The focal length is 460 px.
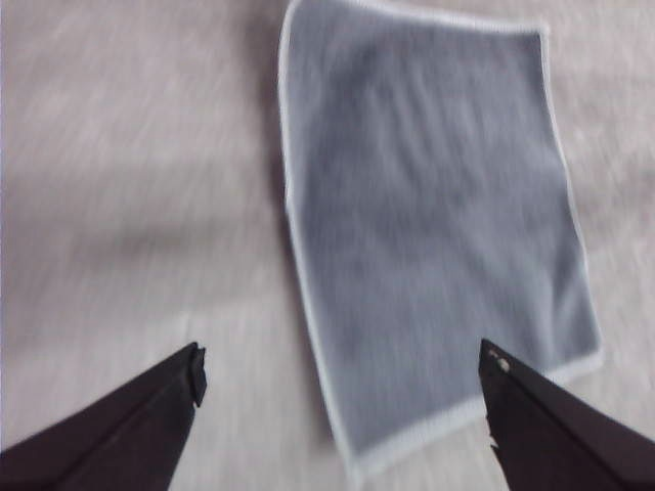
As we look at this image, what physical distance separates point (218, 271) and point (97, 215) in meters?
0.058

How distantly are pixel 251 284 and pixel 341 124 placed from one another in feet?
0.351

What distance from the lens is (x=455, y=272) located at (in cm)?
28.5

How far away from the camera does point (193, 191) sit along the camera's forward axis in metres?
0.227

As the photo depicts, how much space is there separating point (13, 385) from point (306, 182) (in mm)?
158

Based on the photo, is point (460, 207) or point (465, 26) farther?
point (465, 26)

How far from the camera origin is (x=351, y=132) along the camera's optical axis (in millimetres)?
270

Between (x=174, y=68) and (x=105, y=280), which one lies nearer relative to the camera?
(x=105, y=280)

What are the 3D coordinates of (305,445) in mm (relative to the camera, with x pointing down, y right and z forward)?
(99, -17, 230)

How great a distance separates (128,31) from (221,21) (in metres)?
0.048

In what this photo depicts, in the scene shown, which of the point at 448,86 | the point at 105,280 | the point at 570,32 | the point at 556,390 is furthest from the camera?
the point at 570,32

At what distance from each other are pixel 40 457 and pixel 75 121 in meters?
0.177

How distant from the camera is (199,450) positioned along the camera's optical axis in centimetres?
21.0

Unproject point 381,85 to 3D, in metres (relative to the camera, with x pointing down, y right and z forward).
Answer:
(-0.098, 0.025, 0.286)

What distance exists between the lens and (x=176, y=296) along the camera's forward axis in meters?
0.216

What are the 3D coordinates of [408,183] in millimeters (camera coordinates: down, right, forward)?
(-37, 41, 281)

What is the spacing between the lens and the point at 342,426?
0.767 ft

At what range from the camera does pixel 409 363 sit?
259 mm

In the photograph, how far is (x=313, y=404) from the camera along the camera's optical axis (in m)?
0.235

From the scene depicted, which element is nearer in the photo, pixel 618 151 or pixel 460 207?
pixel 460 207

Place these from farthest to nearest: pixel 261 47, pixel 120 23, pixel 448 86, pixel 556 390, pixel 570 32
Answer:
pixel 570 32 > pixel 448 86 > pixel 261 47 > pixel 120 23 > pixel 556 390

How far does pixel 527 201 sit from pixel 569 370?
119 millimetres

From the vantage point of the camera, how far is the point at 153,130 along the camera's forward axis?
223mm
